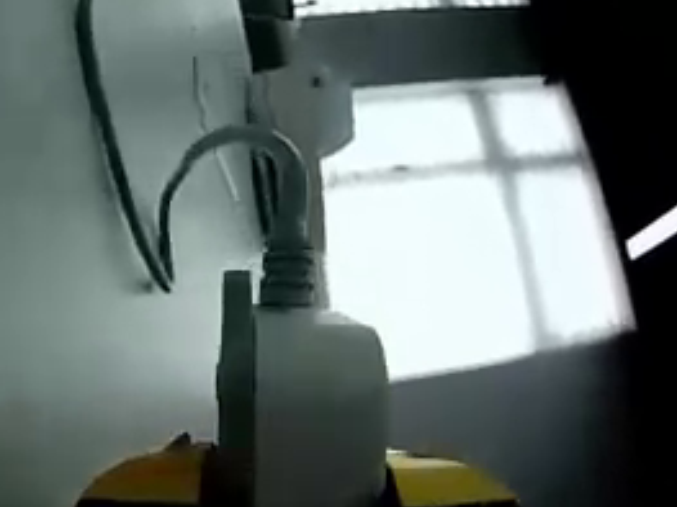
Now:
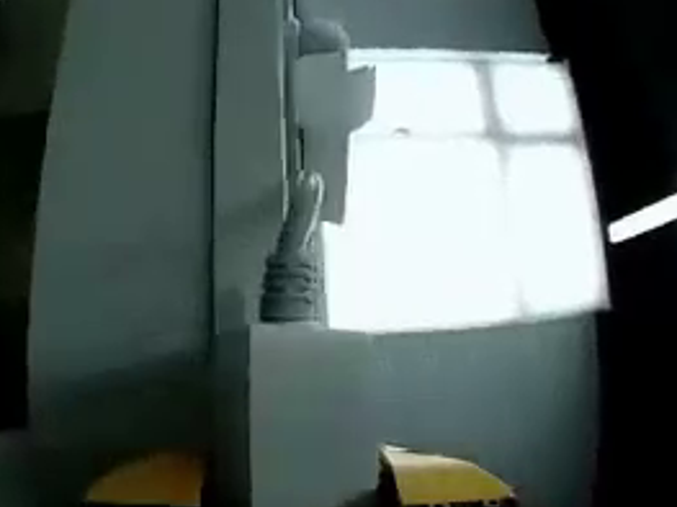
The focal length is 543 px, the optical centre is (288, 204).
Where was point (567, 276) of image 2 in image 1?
[585, 300]
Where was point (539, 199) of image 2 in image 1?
[548, 223]
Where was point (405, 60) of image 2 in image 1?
[400, 96]
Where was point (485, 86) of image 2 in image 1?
[481, 114]
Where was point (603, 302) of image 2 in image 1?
[627, 323]
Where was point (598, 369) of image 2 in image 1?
[629, 393]
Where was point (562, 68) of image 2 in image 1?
[558, 88]
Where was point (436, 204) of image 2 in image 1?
[444, 239]
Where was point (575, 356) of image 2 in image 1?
[604, 383]
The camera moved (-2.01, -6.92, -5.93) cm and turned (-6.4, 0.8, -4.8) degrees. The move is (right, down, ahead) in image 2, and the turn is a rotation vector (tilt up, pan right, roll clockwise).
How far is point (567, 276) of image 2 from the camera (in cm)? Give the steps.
Match in image 1: (585, 300)
Lens distortion: too large to triangulate
Depth by eye ≈ 303.8 cm
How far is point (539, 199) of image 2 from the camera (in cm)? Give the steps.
Match in image 1: (548, 223)
Lens distortion: too large to triangulate
Depth by eye ≈ 314.0 cm
